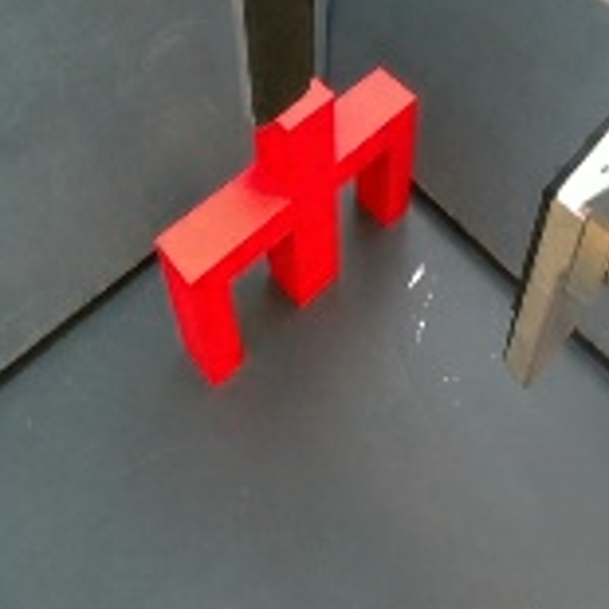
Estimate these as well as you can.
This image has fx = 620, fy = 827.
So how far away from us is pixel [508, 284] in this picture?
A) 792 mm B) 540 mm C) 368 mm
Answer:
C)
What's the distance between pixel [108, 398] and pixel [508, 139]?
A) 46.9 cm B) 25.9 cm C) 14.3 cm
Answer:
B)
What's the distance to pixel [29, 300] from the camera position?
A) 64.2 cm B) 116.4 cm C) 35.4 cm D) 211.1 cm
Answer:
C)
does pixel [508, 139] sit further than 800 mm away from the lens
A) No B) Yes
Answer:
A)
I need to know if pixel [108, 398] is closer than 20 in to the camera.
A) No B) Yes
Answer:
B)
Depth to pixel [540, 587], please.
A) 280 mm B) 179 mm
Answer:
A)
